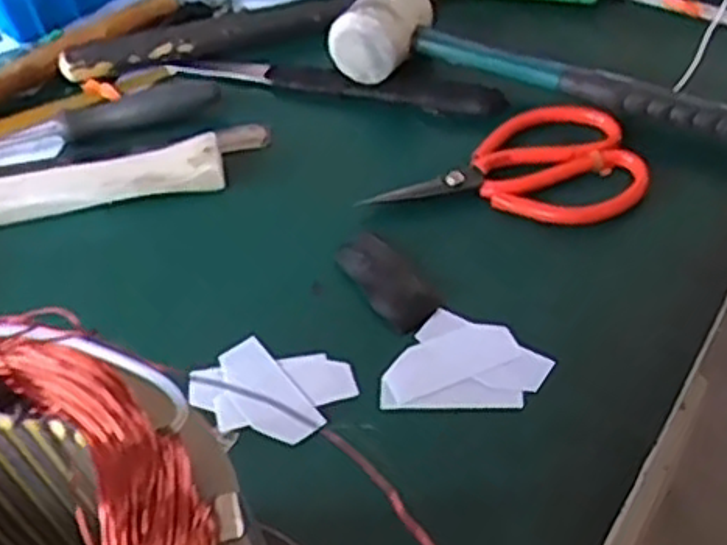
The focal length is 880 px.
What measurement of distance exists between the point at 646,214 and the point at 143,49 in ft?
1.166

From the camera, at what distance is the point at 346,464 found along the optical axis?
1.356 ft

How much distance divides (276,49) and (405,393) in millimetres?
290

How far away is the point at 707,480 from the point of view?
1.160 m

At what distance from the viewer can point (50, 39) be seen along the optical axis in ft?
2.135

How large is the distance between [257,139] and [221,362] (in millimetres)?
171

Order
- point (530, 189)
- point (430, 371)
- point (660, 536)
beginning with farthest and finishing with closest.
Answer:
point (660, 536), point (530, 189), point (430, 371)

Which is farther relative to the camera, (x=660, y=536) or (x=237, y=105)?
(x=660, y=536)

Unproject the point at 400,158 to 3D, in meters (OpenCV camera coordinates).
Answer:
(0.024, -0.070, 0.548)

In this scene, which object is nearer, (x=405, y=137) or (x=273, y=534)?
(x=273, y=534)

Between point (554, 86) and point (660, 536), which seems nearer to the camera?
point (554, 86)

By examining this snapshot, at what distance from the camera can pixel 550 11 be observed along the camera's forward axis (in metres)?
0.624

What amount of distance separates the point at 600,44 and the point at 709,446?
2.503ft

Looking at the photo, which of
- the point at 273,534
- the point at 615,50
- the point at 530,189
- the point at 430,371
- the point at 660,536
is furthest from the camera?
the point at 660,536

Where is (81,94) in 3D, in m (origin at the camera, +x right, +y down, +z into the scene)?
(-0.190, -0.120, 0.618)

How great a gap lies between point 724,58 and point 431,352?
0.305 meters

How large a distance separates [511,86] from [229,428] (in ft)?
0.950

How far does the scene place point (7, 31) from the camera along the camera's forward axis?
667mm

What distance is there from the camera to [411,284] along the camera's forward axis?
1.576 feet

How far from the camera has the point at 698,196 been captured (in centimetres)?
51.2

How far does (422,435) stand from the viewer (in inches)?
16.55

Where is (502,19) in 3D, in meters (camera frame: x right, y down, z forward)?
(0.101, -0.182, 0.643)

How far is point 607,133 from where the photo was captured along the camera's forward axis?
536 mm
